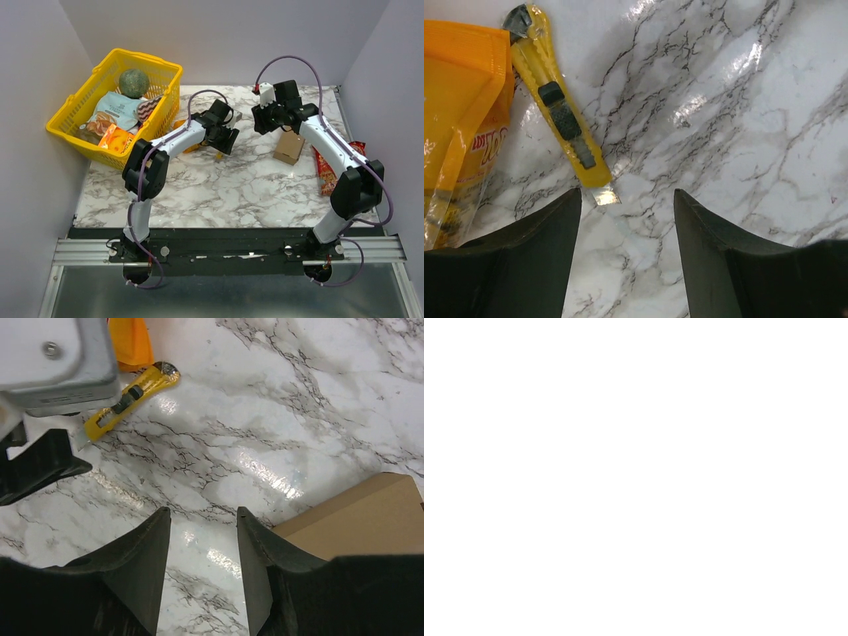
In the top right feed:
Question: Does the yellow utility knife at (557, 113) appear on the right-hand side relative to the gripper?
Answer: No

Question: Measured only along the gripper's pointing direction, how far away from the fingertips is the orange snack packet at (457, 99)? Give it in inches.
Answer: Approx. 0.7 inches

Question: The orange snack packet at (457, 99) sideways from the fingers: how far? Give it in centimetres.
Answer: Left: 7.8 centimetres

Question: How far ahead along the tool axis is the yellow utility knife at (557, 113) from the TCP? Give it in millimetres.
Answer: Approx. 56 millimetres

